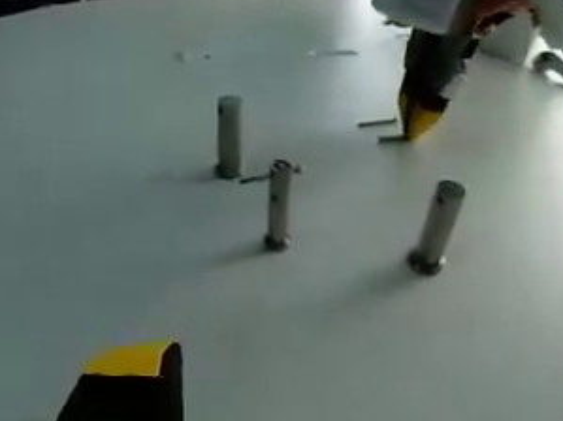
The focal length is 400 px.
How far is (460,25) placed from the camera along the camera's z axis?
278 mm

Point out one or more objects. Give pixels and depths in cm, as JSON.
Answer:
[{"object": "pins", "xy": [281, 203], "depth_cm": 24.8}]

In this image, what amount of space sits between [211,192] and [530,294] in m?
0.253

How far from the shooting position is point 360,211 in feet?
1.013

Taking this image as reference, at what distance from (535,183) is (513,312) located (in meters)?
0.195

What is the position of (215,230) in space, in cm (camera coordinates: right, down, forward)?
(-4.7, 1.4, 28.2)

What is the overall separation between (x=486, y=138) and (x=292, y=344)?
0.355 m

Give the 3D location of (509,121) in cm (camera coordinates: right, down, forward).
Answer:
(31.0, -12.2, 47.4)

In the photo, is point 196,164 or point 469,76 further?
point 469,76

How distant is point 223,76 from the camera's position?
500 millimetres

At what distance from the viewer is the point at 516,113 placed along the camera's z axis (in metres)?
0.500

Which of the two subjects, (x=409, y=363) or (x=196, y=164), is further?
(x=196, y=164)

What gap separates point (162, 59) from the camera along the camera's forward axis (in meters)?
0.541

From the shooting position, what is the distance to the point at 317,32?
706mm

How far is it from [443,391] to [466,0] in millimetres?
289

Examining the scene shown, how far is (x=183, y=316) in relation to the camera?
0.225 meters

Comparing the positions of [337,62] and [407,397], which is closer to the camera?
[407,397]

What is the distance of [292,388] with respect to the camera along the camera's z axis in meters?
0.195
